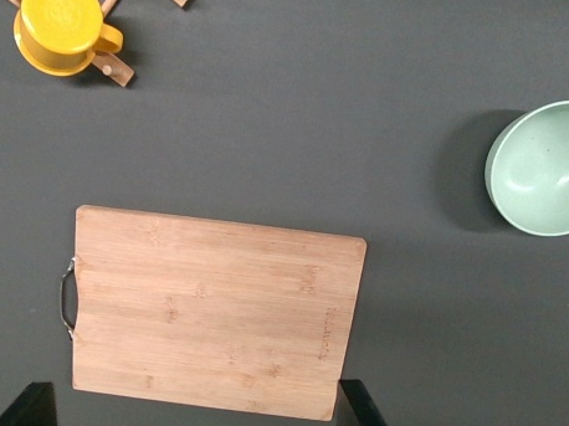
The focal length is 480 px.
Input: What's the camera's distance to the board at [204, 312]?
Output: 22.5 in
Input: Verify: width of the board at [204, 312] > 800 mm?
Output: No
